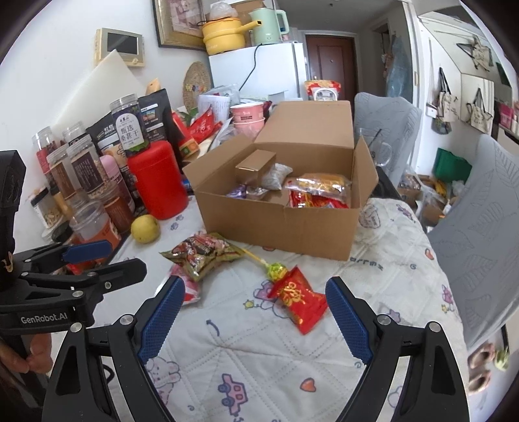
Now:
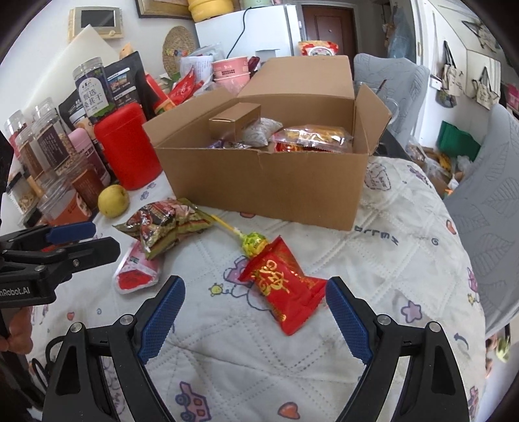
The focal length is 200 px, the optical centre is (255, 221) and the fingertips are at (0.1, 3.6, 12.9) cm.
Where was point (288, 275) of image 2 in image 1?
[304, 291]
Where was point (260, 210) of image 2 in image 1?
[278, 245]
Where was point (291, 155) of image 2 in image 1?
[306, 209]
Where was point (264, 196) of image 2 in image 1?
[284, 235]
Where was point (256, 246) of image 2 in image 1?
[279, 272]
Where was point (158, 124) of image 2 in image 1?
[194, 169]
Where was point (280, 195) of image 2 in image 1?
[296, 235]
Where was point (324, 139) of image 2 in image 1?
[328, 188]
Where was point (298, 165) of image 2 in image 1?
[310, 215]
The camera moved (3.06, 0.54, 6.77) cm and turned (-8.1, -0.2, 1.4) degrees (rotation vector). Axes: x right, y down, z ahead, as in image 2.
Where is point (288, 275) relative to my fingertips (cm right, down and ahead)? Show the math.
In image 1: (304, 291)
Lens distortion: too large to triangulate
Depth ≈ 14.3 cm
Right of the camera ≈ 2.5 cm
Down from the camera ≈ 4.0 cm
From the fingertips = (right, down, depth) - fingertips = (2.5, 4.0, 14.3) - (0.1, 3.6, 12.9) = (2.4, 0.4, 1.4) cm
Would the fingertips close on that exact spot? maybe
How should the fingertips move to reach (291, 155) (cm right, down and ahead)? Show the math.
In image 1: (306, 209)
Lens distortion: too large to triangulate
Depth ≈ 14.7 cm
Right of the camera ≈ 2.8 cm
Down from the camera ≈ -5.1 cm
From the fingertips = (right, down, depth) - fingertips = (2.8, -5.1, 14.7) - (0.1, 3.6, 12.9) = (2.7, -8.7, 1.8) cm
Would the fingertips close on that exact spot? no
